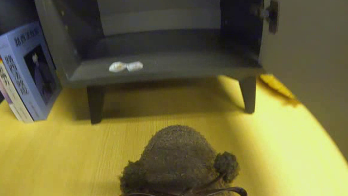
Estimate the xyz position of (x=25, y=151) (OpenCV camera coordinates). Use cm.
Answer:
(-28.8, 11.6, 28.9)

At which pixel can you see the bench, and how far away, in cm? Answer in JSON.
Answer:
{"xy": [14, 172], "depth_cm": 24.0}

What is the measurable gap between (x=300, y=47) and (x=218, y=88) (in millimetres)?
279

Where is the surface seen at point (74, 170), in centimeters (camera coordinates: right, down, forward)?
(-15.6, 13.0, 26.2)

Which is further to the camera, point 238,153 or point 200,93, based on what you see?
point 200,93

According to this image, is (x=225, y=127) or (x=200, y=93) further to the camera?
(x=200, y=93)

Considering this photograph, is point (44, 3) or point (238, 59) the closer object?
point (44, 3)

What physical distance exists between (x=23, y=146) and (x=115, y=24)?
0.445 metres

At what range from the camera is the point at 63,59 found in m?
0.268

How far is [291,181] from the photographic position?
232 mm

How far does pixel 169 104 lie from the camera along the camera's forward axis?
41.9 cm

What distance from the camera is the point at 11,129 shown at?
0.344 metres

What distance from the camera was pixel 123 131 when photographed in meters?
0.344

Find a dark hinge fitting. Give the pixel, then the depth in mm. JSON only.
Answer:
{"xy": [271, 15], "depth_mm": 244}

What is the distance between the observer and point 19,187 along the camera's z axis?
0.707ft

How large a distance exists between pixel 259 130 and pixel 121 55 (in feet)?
1.005

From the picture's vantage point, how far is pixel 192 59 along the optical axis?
32.7 cm

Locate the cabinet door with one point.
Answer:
(330,41)

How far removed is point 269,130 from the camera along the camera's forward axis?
13.28 inches

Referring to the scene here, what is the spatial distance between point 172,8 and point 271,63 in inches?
14.21
